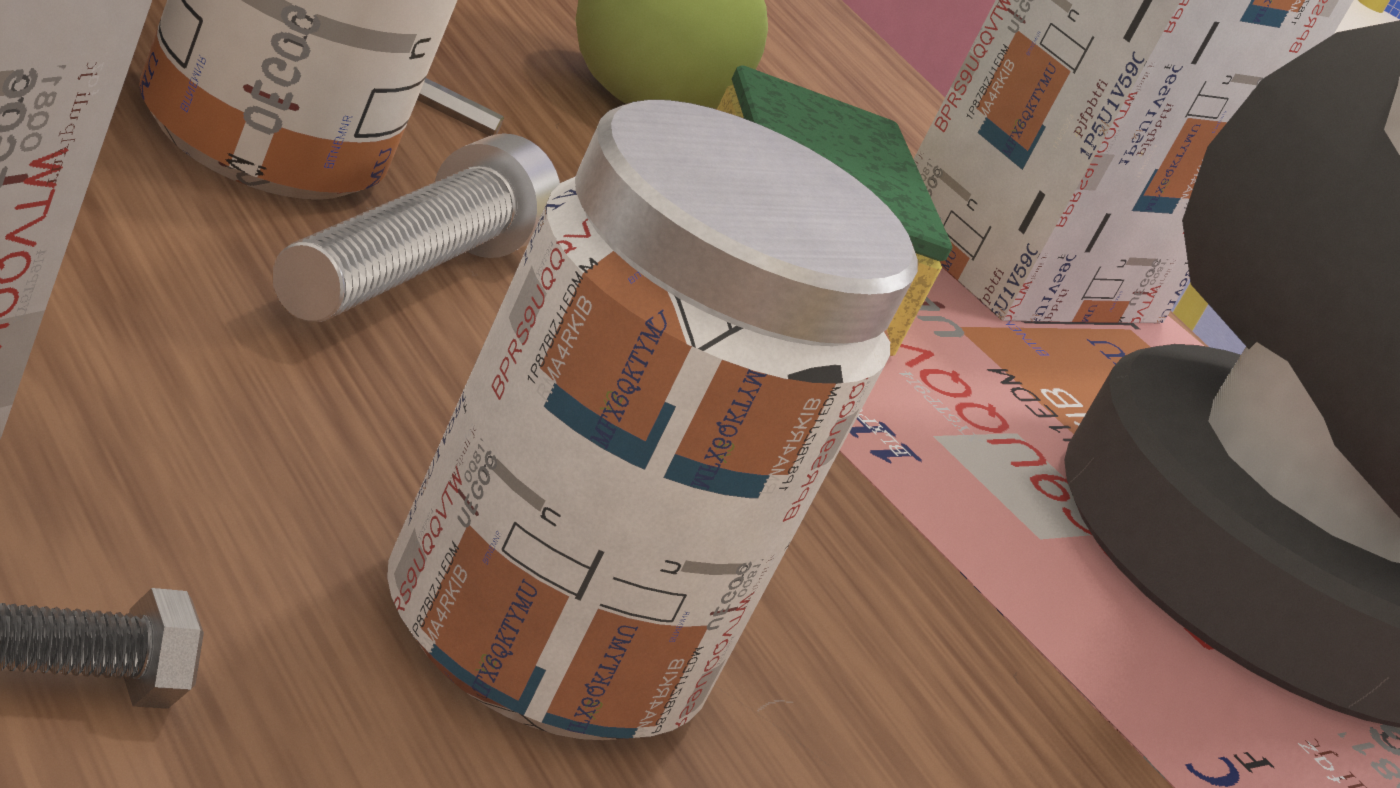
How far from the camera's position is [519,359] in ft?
1.480

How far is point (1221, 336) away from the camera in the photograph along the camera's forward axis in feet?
9.175

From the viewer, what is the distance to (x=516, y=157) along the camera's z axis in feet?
2.077

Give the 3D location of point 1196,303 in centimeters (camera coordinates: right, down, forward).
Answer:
(52.0, -9.5, 251.1)

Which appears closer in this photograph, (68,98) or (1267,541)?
(68,98)

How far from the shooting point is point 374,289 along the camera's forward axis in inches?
22.59

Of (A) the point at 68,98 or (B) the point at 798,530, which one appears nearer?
(A) the point at 68,98

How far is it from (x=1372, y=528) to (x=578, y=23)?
302mm

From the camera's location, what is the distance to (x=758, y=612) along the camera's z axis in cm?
55.1

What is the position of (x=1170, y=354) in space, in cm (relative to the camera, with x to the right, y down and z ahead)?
(13.7, -1.2, 70.0)

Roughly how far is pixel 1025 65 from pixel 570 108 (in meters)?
0.145

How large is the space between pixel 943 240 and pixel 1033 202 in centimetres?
8.0

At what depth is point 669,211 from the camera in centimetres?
42.8

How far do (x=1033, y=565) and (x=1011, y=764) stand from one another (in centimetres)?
9.7

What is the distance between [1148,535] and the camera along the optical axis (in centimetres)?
63.6

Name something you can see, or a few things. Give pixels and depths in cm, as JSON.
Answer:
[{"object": "bolt", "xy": [420, 229], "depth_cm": 59.2}]

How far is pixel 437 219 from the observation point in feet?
1.962

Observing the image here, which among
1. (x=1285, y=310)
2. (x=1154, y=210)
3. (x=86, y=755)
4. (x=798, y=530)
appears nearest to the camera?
(x=86, y=755)
